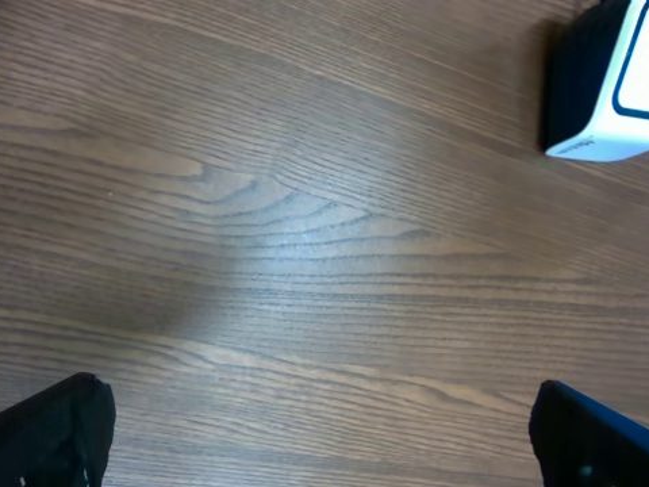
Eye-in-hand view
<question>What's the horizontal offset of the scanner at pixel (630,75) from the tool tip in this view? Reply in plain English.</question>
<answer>Roughly 23.2 cm to the right for the scanner at pixel (630,75).</answer>
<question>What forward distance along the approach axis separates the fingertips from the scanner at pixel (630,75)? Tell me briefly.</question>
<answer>The scanner at pixel (630,75) is 27.5 cm ahead.</answer>
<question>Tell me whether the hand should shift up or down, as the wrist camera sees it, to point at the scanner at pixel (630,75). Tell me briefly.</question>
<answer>Up, in the camera frame.</answer>
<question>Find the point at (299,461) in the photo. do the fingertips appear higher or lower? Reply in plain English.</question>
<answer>The fingertips are higher in the photo.</answer>
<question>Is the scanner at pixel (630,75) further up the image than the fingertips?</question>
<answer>Yes.</answer>
